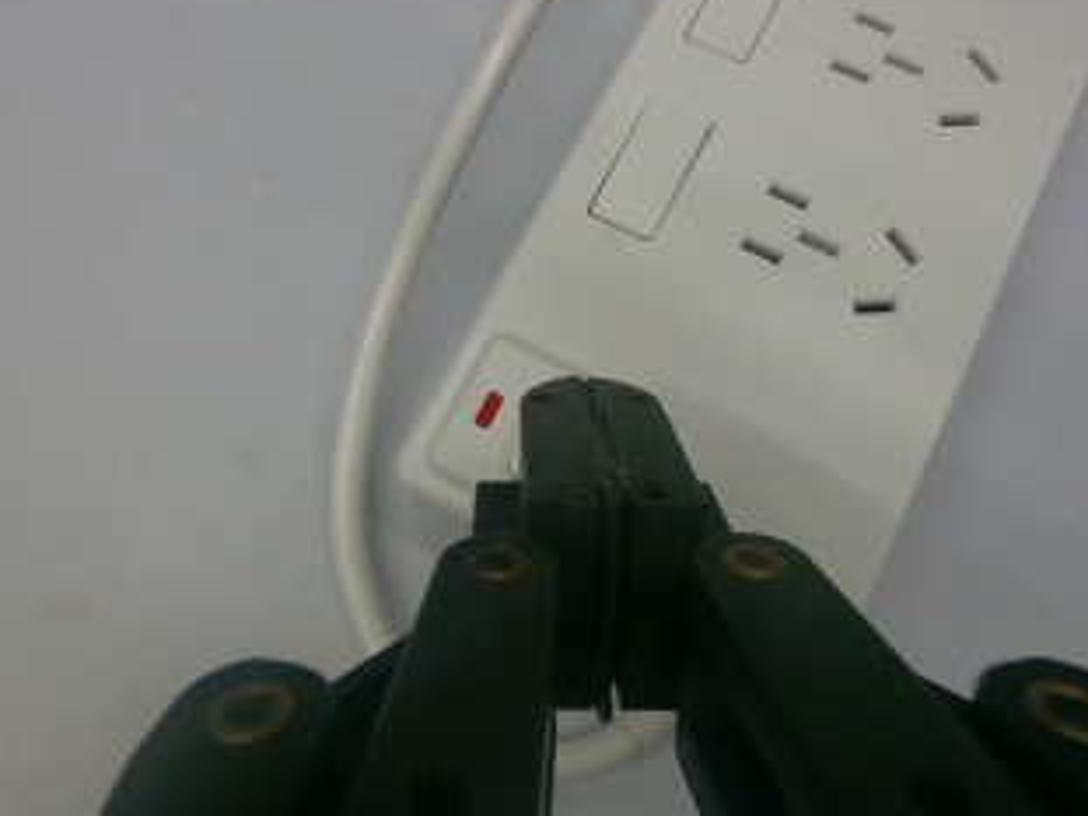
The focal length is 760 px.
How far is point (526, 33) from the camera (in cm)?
15.4
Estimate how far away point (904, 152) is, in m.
0.147
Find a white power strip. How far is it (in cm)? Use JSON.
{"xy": [757, 267], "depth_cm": 14.3}
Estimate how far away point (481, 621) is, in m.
0.066
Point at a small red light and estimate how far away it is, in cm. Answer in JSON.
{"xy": [488, 408], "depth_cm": 13.7}
